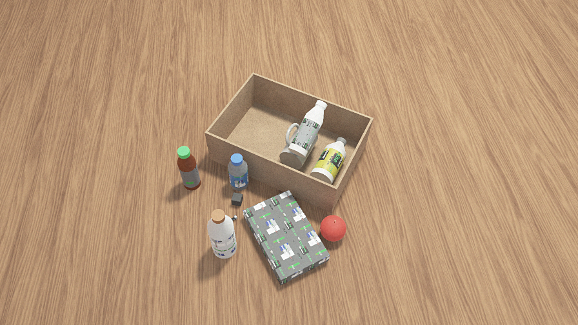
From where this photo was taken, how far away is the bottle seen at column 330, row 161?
Its depth is about 118.0 centimeters.

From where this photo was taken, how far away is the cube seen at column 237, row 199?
Its depth is about 115.2 centimeters.

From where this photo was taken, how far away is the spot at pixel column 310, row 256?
Its depth is about 105.5 centimeters.

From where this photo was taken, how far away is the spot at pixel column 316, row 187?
Its depth is about 110.4 centimeters.

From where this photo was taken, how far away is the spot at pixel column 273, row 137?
Its depth is about 130.5 centimeters.

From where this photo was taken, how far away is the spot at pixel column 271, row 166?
Its depth is about 113.0 centimeters.

